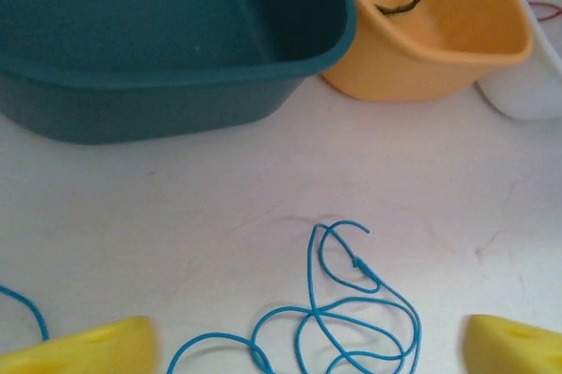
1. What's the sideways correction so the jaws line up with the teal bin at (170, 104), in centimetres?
Relative to the jaws, the side-to-side position of the teal bin at (170, 104) is 5.1 centimetres to the left.
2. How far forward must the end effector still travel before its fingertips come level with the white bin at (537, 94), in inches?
Counting only the direction the gripper points, the white bin at (537, 94) is ahead of the jaw tips by 8.8 inches.
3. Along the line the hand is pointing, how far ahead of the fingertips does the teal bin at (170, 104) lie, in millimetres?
In the pointing direction, the distance still to close between the jaws and the teal bin at (170, 104) is 68 millimetres.
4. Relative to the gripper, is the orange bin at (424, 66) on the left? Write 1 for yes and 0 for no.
0
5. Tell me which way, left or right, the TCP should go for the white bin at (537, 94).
With respect to the fingers, the white bin at (537, 94) is located on the right.
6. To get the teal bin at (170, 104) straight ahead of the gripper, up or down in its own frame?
For pointing at the teal bin at (170, 104), the required vertical shift in the tool frame is up.
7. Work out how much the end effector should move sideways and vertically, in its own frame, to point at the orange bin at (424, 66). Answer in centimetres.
In the gripper frame, pointing the fingers straight at the orange bin at (424, 66) calls for a shift of 6.4 centimetres to the right and 4.9 centimetres up.
